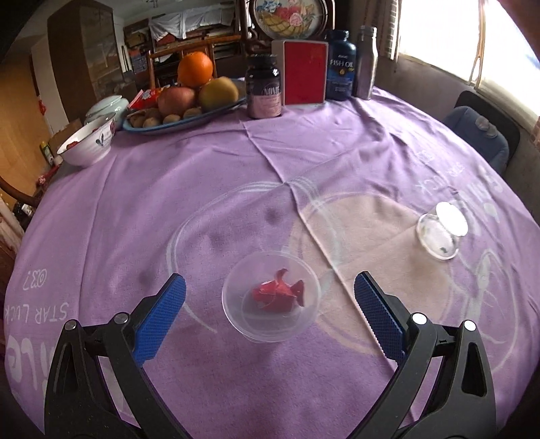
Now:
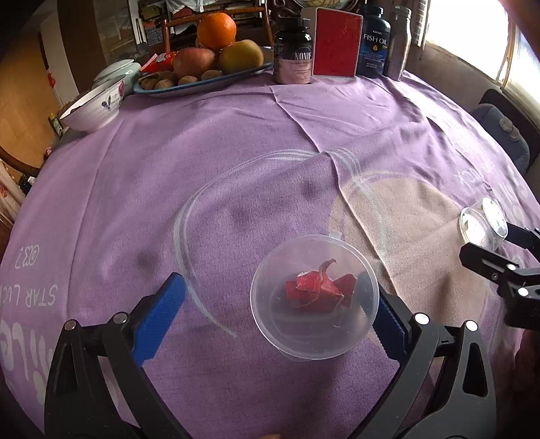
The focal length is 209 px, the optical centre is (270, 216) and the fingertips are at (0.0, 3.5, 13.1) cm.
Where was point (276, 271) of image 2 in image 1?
[245, 281]
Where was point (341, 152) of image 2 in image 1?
[300, 181]
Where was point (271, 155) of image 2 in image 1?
[243, 188]
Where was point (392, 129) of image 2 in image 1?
[351, 152]
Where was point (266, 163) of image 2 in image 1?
[238, 195]
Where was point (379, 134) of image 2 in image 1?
[337, 159]
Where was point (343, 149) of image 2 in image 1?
[302, 178]
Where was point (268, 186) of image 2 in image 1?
[238, 215]
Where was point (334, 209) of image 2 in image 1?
[294, 229]
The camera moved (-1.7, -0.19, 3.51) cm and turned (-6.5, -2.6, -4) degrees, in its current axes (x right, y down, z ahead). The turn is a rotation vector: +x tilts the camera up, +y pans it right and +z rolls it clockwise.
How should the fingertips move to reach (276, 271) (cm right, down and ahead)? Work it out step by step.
Same point in image 1: (245, 281)
Lens distortion: too large to triangulate
Depth by eye: about 9.8 cm
Right of the camera = (x - centre x) * depth / focal length = (276 - 270) * 9.8 / 209 = 0.3 cm
Down from the camera = (y - centre y) * depth / focal length = (271 - 216) * 9.8 / 209 = 2.6 cm
Offset = (right, down, depth) - fingertips = (0.3, 2.6, 9.8) - (0.0, 3.5, 13.1) = (0.3, -0.9, -3.3) cm
Between the fingers? maybe
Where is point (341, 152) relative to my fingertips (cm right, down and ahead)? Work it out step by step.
Same point in image 1: (300, 181)
Lens distortion: too large to triangulate
Depth by eye: about 16.0 cm
Right of the camera: about 5.8 cm
Down from the camera: about -5.3 cm
Offset = (right, down, depth) - fingertips = (5.8, -5.3, 16.0) - (0.0, 3.5, 13.1) = (5.8, -8.8, 2.9) cm
Between the fingers? no
